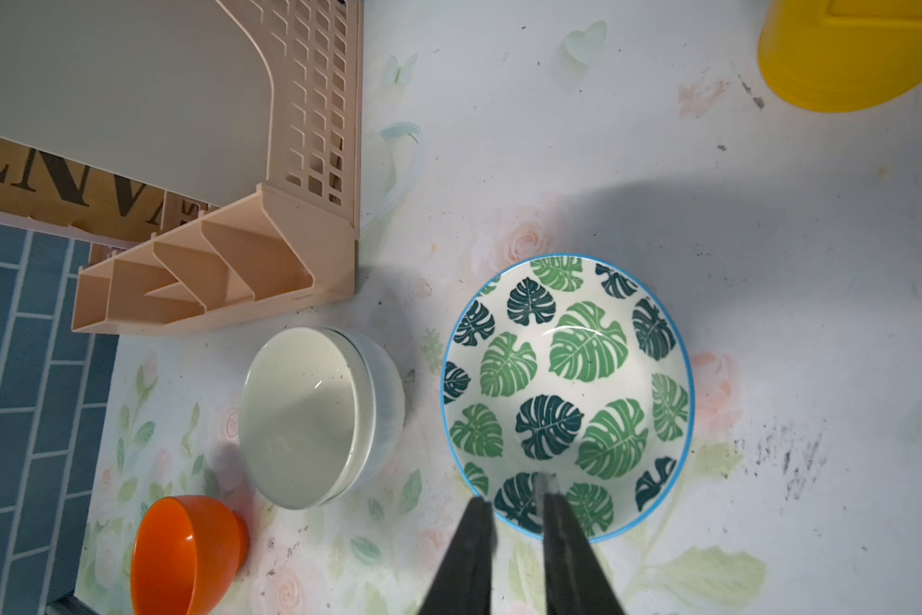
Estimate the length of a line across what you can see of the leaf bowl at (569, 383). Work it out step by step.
True size: about 12.3 cm
Edge pixels: (441, 388), (694, 406)
Size in pixels = sqrt((694 - 441)^2 + (406 - 388)^2) = 254 px
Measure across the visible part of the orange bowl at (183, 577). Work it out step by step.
True size: about 10.5 cm
Edge pixels: (132, 555), (245, 555)
Size in pixels = 245 - 132 = 113 px
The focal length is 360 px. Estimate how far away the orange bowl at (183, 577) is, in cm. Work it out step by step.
Distance from the camera = focal length * true size / size in pixels = 360 * 10.5 / 113 = 33.5 cm
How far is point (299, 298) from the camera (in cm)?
34.4
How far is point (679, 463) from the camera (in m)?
0.150
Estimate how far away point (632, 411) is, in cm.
19.9
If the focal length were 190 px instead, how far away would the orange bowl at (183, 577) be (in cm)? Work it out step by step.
Distance from the camera = focal length * true size / size in pixels = 190 * 10.5 / 113 = 17.7 cm
